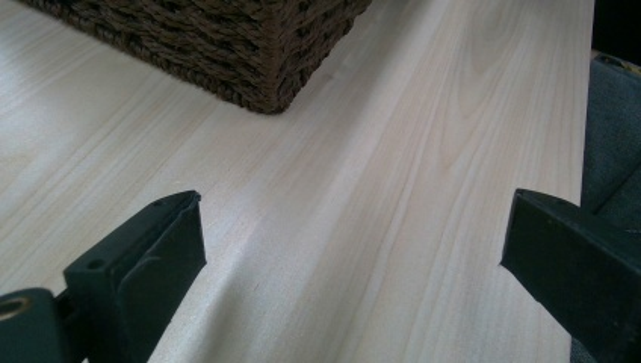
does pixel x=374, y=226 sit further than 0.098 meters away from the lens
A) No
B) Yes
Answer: B
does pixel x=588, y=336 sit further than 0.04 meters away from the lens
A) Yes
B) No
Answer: A
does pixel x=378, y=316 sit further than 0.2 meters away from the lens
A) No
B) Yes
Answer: A
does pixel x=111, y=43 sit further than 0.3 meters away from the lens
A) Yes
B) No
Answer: B
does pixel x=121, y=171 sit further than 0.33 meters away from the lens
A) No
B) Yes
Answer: A
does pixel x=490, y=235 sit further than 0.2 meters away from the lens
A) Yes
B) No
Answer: B
